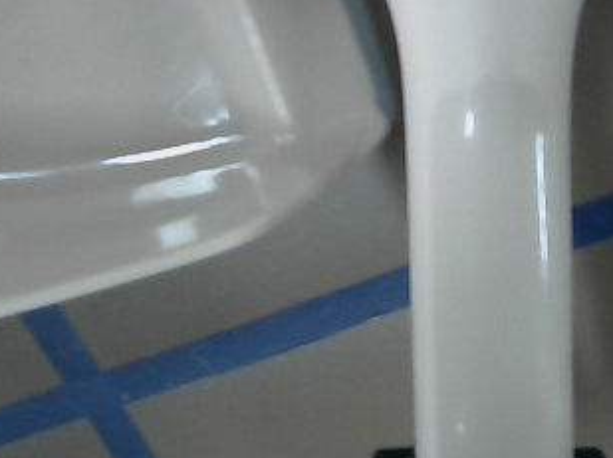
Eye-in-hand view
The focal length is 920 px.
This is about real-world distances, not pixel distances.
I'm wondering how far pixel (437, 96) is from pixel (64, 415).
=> Roughly 13.9 centimeters in a straight line.
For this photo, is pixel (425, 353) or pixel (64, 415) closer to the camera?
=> Pixel (425, 353) is closer.
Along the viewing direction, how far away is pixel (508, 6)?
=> Somewhere near 12.1 centimeters.
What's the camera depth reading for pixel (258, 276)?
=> Pixel (258, 276) sits about 20.5 centimeters away.
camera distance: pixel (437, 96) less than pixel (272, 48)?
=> yes
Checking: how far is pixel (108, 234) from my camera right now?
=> I'd say 20.2 centimeters.
